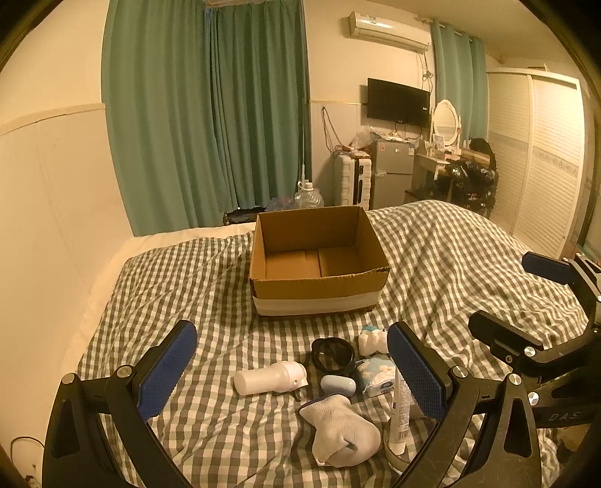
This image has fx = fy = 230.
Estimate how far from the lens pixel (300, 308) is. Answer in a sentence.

I'd say 37.4 cm.

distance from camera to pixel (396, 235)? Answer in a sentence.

It's about 51.9 cm away.

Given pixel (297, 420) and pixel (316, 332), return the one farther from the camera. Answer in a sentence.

Pixel (316, 332) is further.

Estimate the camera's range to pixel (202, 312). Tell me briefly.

40.1 cm from the camera.

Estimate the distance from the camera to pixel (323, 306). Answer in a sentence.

Its depth is about 37.5 cm.

